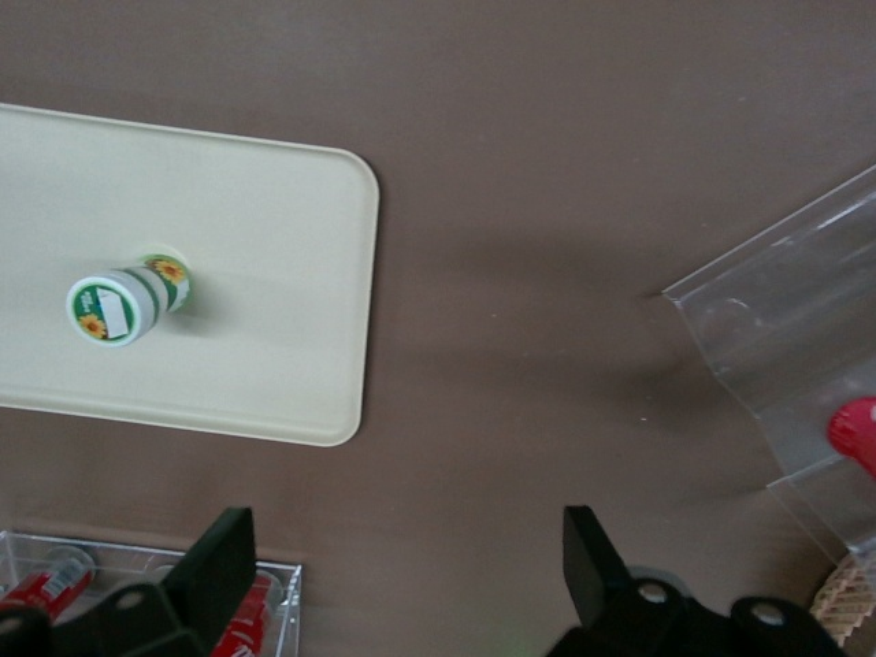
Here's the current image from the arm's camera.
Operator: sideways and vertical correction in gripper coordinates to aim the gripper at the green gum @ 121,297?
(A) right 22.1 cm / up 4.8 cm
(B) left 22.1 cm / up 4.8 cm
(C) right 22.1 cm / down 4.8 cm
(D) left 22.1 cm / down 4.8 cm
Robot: (B)
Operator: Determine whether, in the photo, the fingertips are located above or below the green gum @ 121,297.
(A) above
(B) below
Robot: (B)
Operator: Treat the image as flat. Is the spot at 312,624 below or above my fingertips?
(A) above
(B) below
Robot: (B)
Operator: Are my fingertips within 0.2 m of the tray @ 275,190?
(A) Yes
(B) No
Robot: (B)
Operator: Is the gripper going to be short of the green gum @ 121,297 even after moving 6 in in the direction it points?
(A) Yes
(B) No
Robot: (A)
